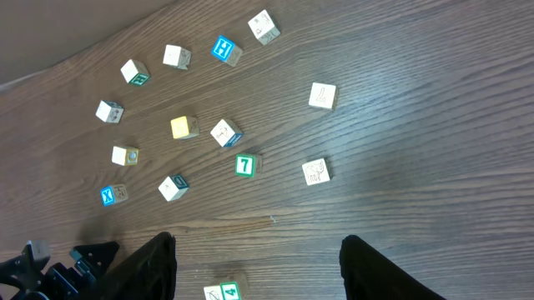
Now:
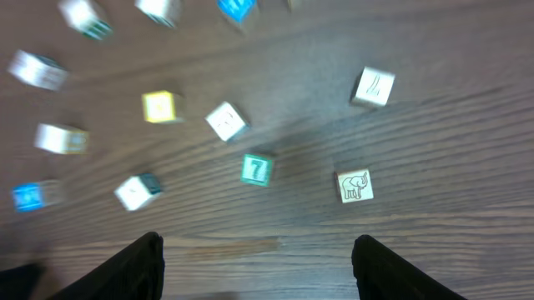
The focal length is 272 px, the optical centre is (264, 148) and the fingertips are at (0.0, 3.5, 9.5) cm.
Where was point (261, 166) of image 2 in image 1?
[247, 163]
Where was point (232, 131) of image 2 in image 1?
[227, 139]
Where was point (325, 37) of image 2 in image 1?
[290, 62]
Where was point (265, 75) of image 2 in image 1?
[250, 95]
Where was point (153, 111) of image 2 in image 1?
[176, 131]
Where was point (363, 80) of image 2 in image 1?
[312, 92]
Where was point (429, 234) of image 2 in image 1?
[386, 208]
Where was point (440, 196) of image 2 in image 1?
[391, 176]
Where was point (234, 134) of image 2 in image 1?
[231, 141]
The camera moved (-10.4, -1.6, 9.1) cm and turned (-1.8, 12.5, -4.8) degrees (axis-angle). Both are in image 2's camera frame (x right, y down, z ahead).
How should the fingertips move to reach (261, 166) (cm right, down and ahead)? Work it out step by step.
In image 1: (247, 163)
Lens distortion: small
Without the rotation = (247, 163) rotated by (1.8, -12.5, 4.8) degrees = (185, 151)
Shift in x = 185 − 261 = -76 px
Pixels from centre = 185 − 264 = -79 px
Depth = (focal length × move right − pixels from centre × move ahead) / shift = (272 × (-10.4) − (-79) × 9.1) / (-76) = (-2828.8 − (-718.9)) / (-76) = -2109.9 / (-76) = 27.8 cm
Right of the camera = (x − centre x) × depth / focal length = (261 − 264) × 27.8 / 272 = -0.3 cm
Down from the camera = (y − centre y) × depth / focal length = (166 − 148) × 27.8 / 272 = 1.8 cm
Offset = (right, down, depth) − fingertips = (-0.3, 1.8, 27.8) − (0.0, 3.5, 9.5) = (-0.3, -1.7, 18.3) cm
Between the fingers? no
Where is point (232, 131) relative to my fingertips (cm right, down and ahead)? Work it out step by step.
In image 1: (227, 139)
Lens distortion: small
Without the rotation = (227, 139) rotated by (1.8, -12.5, 4.8) degrees = (165, 124)
Shift in x = 165 − 232 = -67 px
Pixels from centre = 165 − 264 = -99 px
Depth = (focal length × move right − pixels from centre × move ahead) / shift = (272 × (-10.4) − (-99) × 9.1) / (-67) = (-2828.8 − (-900.9)) / (-67) = -1927.9 / (-67) = 28.8 cm
Right of the camera = (x − centre x) × depth / focal length = (232 − 264) × 28.8 / 272 = -3.4 cm
Down from the camera = (y − centre y) × depth / focal length = (131 − 148) × 28.8 / 272 = -1.8 cm
Offset = (right, down, depth) − fingertips = (-3.4, -1.8, 28.8) − (0.0, 3.5, 9.5) = (-3.4, -5.3, 19.3) cm
Between the fingers? no
